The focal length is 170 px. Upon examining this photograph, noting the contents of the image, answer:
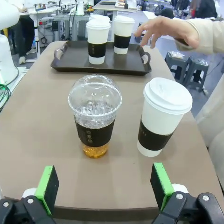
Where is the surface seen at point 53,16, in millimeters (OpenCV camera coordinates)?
(-867, -1401, 2107)

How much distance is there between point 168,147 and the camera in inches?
15.39

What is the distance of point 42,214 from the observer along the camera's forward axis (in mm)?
71

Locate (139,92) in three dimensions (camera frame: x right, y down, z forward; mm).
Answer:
(91, -66, 550)

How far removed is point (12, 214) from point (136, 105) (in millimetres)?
455

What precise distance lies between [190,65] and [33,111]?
2195 millimetres

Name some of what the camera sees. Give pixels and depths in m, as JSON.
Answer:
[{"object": "white cup", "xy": [164, 119], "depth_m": 0.274}, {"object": "iced cup", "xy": [94, 121], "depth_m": 0.260}, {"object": "dark sleeve", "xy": [94, 133], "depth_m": 0.285}, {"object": "dome", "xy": [94, 95], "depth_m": 0.251}]

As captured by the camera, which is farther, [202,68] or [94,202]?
[202,68]

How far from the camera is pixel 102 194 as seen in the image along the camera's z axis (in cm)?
29.8

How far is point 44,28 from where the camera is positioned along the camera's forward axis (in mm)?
2575

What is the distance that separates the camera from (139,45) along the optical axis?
797 millimetres

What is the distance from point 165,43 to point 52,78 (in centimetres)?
377.5

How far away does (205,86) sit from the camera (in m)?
2.363

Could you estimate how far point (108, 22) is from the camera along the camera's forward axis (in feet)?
1.897

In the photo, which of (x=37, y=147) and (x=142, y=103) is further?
(x=142, y=103)

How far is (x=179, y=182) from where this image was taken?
323 millimetres

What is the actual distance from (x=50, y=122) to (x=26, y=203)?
368mm

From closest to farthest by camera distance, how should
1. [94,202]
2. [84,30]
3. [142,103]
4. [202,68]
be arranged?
[94,202] < [142,103] < [202,68] < [84,30]
